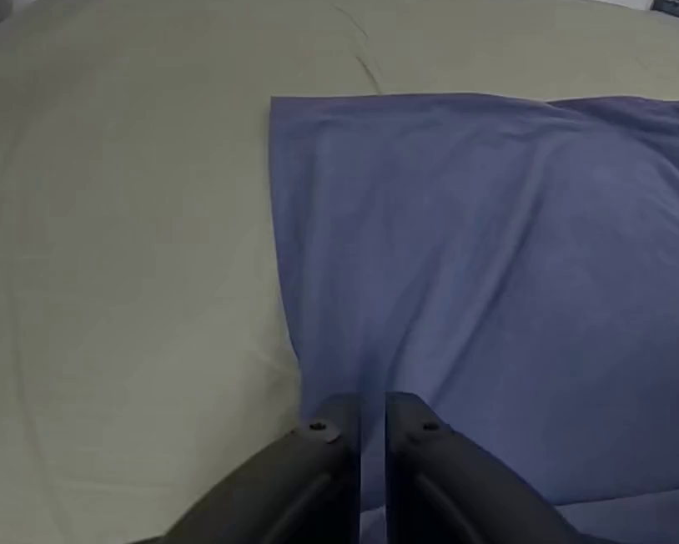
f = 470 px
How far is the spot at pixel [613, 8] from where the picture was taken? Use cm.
Somewhere near 85.2 cm.

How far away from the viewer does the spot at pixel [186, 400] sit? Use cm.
27.4 cm, roughly.

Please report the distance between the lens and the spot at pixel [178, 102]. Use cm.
50.1 cm.

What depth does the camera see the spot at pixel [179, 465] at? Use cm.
That's 24.7 cm.

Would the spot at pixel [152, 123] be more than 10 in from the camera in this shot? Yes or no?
Yes

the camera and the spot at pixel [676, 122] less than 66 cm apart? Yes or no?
Yes

